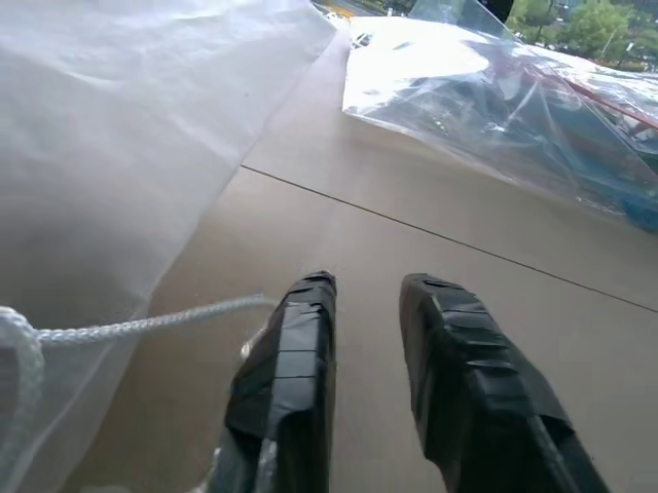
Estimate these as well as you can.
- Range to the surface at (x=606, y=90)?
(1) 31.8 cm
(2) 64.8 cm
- 1
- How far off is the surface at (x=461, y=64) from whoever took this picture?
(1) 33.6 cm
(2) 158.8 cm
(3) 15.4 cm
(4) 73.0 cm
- 1
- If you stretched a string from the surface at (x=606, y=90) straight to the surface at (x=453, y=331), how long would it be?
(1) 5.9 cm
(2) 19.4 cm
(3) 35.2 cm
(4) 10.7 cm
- 3
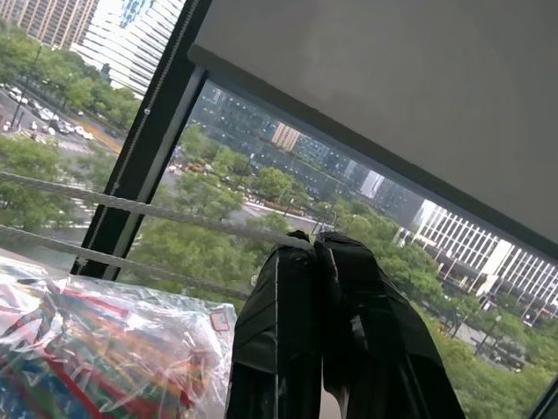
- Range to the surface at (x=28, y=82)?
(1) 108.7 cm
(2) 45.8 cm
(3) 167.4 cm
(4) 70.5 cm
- 4
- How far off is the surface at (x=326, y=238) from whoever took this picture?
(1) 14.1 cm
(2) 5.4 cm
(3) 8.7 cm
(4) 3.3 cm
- 3
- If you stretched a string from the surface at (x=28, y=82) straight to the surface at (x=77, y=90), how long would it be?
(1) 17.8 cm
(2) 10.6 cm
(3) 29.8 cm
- 2
